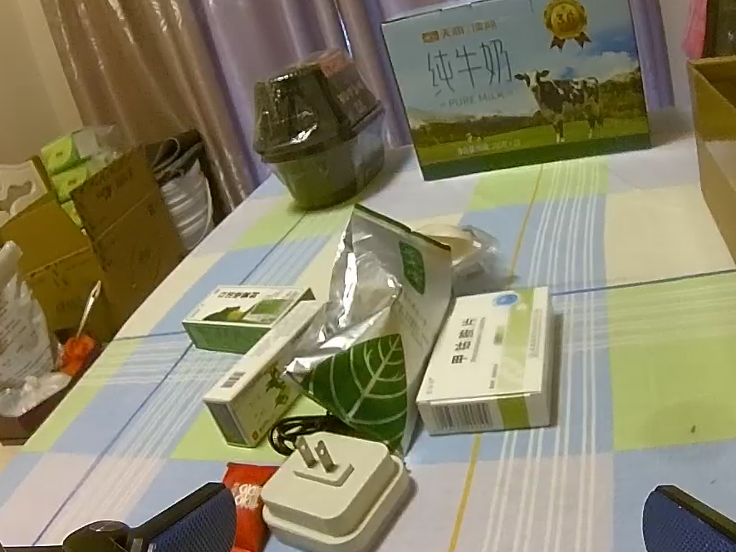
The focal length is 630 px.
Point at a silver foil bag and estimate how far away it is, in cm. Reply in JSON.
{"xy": [372, 327], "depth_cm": 35.3}
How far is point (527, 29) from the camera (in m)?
0.600
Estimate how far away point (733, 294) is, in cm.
39.7
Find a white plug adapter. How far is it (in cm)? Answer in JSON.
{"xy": [336, 498], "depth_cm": 29.0}
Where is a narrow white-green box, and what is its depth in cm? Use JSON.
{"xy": [259, 390], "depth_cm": 39.0}
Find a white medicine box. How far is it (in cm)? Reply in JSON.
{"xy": [491, 361], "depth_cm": 36.2}
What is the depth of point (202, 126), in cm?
167.8
